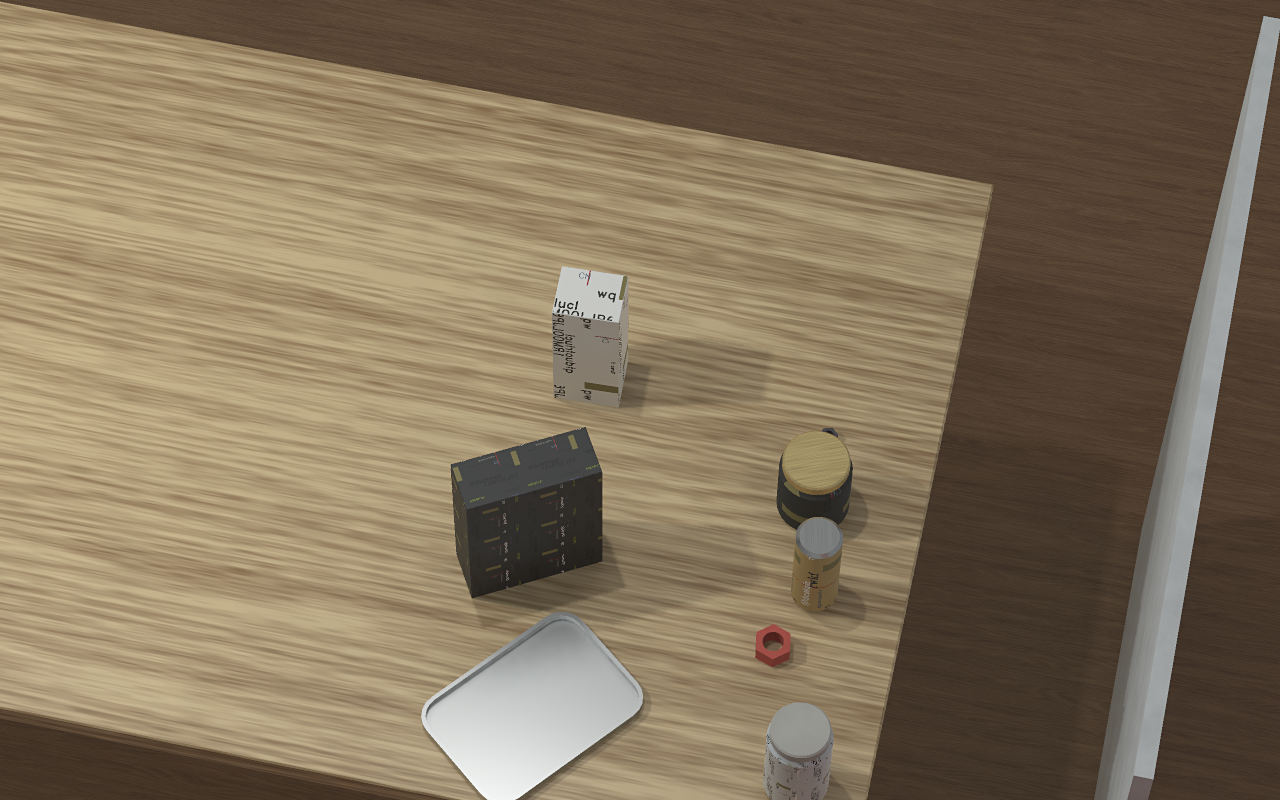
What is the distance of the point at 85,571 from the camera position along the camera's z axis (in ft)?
15.11

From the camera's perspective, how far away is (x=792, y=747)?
4.35m

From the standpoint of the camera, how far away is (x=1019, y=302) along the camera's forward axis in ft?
18.76

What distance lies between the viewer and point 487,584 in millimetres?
4574

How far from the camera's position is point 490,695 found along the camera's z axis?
452.6 cm

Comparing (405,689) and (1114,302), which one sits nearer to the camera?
(405,689)

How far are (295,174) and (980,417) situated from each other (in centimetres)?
119.2

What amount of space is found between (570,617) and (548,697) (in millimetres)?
99

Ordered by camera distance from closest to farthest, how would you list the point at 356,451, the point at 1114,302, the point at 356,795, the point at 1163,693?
the point at 1163,693
the point at 356,451
the point at 356,795
the point at 1114,302

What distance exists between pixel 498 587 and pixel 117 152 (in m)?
0.76

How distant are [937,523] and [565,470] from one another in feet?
3.95

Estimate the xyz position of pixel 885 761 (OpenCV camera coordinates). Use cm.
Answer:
(32.4, 47.7, 535.3)

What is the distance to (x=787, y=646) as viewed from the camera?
454.1cm

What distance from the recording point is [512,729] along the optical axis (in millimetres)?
4505

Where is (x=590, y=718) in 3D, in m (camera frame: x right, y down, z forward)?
(-0.055, 0.355, 4.513)

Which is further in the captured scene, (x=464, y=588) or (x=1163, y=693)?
(x=464, y=588)

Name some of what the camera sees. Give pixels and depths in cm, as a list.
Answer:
- jar [814, 479]: 455.5 cm
- nut [776, 636]: 455.8 cm

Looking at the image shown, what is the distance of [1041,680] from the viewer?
5.42 m
